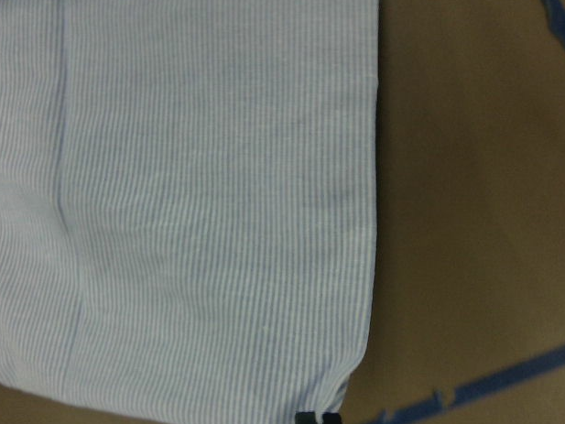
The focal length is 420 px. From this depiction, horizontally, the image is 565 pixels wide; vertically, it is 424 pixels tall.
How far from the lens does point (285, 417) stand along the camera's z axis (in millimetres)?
193

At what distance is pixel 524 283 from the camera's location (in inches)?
7.84

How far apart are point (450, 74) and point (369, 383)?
0.157 metres

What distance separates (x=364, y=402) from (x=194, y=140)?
162mm

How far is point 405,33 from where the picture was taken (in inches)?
7.76

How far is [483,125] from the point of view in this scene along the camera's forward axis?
19.5 centimetres

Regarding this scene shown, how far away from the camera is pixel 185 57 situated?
8.51 inches

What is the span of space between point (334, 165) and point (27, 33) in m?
0.182

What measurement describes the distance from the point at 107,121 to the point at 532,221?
0.218m

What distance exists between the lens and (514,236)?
0.198 metres

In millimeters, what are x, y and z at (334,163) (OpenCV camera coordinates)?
(25, -24, 207)

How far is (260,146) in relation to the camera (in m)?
0.214

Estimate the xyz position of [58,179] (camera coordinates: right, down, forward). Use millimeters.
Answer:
(-122, -17, 229)

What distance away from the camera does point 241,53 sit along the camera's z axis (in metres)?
0.210

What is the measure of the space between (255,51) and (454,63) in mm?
95

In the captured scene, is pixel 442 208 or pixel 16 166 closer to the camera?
pixel 442 208

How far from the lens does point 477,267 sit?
20.2cm

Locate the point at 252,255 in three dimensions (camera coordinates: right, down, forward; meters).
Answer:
(-0.015, 0.022, 0.215)

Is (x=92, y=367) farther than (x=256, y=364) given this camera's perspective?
Yes

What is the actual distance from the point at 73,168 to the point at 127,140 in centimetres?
3.3

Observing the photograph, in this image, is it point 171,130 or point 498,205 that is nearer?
point 498,205
